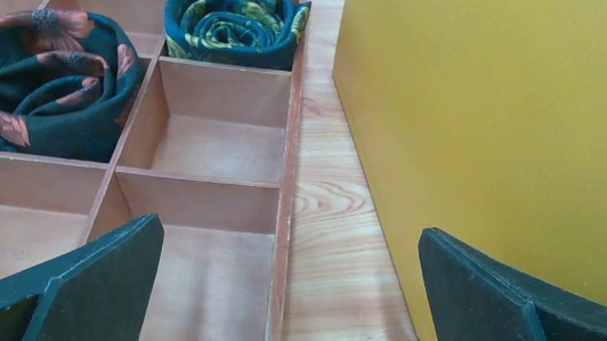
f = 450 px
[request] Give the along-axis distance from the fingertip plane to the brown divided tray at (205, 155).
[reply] Measured along the approach axis, the fingertips are short of the brown divided tray by 0.108 metres.
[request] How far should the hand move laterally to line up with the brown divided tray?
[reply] Measured left/right from the fingertips, the brown divided tray sits 0.056 metres to the left.
